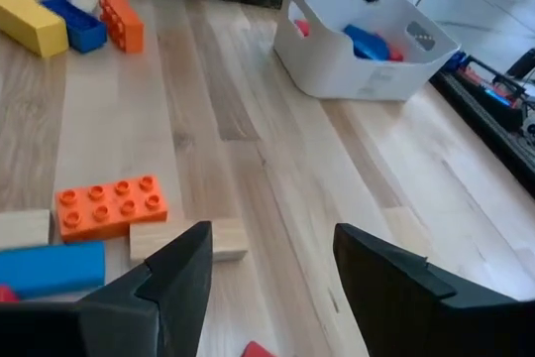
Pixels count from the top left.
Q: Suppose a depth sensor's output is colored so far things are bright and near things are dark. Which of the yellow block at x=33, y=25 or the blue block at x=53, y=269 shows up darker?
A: the blue block
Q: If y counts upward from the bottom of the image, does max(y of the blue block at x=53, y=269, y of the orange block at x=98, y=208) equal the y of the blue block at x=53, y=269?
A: no
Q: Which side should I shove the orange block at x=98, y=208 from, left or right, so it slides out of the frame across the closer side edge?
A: right
